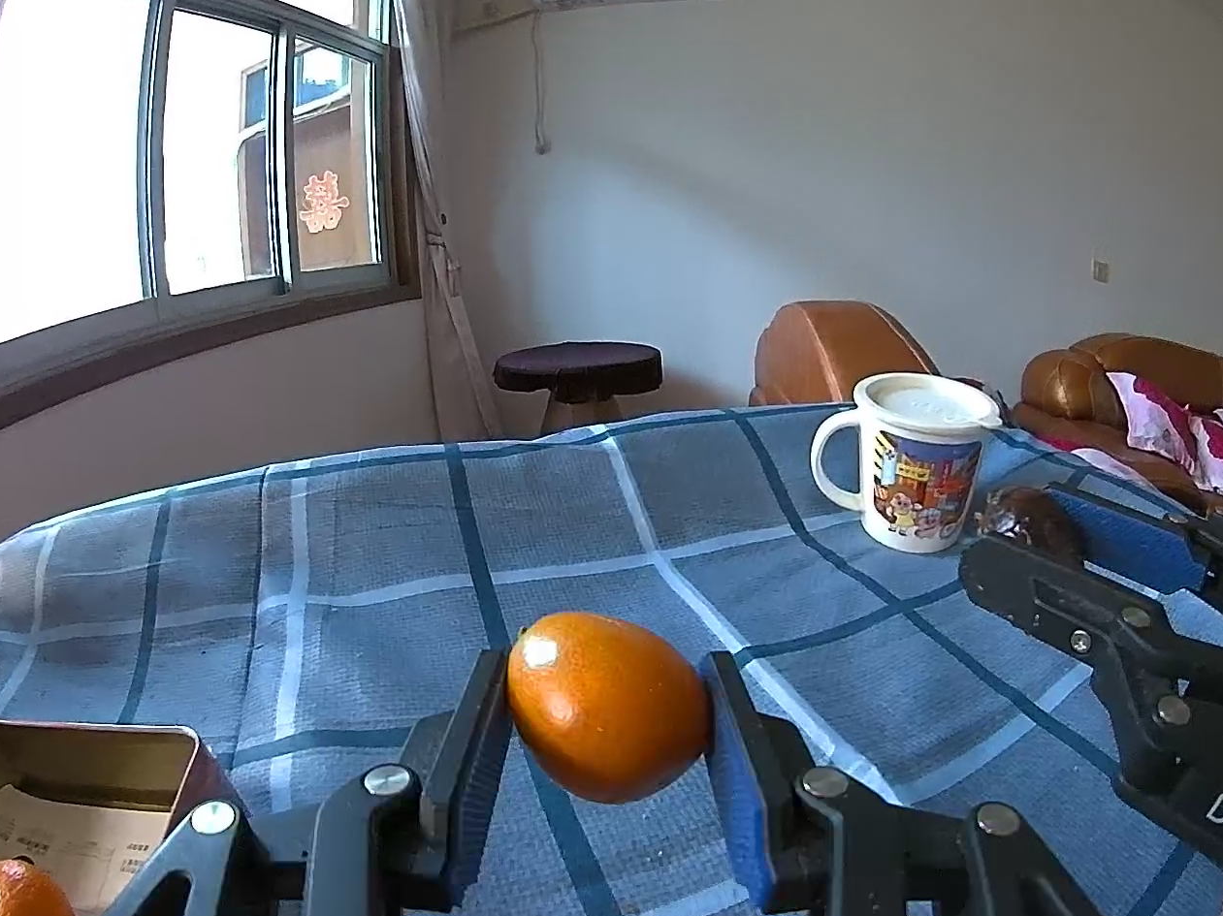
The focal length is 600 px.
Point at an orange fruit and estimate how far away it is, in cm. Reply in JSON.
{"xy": [612, 709], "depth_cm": 9.7}
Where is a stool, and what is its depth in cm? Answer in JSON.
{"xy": [585, 376], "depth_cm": 202.9}
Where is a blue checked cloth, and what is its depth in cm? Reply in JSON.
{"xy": [294, 613], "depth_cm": 29.0}
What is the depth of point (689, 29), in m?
1.842
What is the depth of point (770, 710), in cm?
22.6
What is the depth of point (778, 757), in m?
0.086
